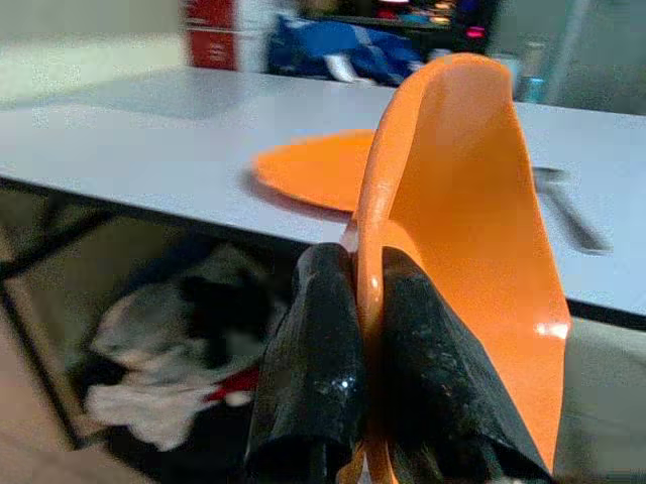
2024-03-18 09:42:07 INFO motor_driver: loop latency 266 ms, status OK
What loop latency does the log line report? 266 ms
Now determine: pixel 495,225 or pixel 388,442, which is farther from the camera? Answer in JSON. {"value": "pixel 495,225"}
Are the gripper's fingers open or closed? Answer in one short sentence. The fingers are closed around an object.
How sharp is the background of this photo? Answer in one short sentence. The background is blurry and out of focus.
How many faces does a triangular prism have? Five faces
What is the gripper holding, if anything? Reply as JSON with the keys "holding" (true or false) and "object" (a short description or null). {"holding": true, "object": "glossy orange curved dish"}
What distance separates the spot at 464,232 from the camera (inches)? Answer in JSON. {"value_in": 7.2}
